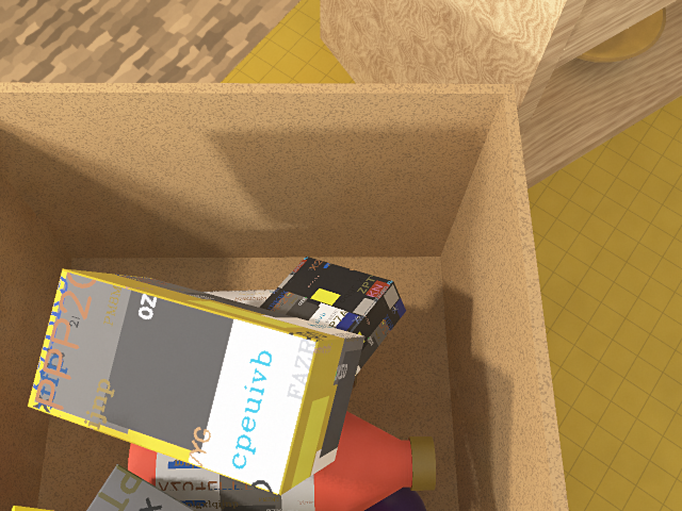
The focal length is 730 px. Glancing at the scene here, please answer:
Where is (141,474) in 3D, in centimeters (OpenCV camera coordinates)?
(-10.7, 11.7, 38.8)

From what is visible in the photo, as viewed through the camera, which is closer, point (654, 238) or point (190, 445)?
point (190, 445)

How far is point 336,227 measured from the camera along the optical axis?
52.0 centimetres

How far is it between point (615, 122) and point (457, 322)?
0.244 m

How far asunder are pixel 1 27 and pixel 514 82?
4.215 ft

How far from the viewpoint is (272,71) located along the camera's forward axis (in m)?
0.644

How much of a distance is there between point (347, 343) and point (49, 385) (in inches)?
5.19

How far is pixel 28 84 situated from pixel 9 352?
175 mm

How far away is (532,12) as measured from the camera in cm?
38.0

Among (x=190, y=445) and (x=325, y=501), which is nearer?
(x=190, y=445)

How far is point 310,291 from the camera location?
41.8cm

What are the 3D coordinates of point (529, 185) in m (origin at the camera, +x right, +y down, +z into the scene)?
(0.155, -0.057, 0.597)

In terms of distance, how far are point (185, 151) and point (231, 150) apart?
0.027 m

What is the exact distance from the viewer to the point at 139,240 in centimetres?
53.6

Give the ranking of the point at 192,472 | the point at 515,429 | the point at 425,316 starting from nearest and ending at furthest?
the point at 515,429 → the point at 192,472 → the point at 425,316

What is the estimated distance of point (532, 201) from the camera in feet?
1.966

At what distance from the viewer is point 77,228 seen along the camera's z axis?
51.6cm

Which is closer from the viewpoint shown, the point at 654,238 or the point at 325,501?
the point at 325,501

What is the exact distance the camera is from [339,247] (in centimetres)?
55.4

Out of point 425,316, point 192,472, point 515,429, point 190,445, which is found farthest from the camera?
point 425,316

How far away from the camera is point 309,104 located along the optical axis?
0.380m

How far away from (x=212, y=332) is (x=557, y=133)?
1.342 ft

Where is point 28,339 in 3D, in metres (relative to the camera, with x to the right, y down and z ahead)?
(-0.207, 0.055, 0.480)
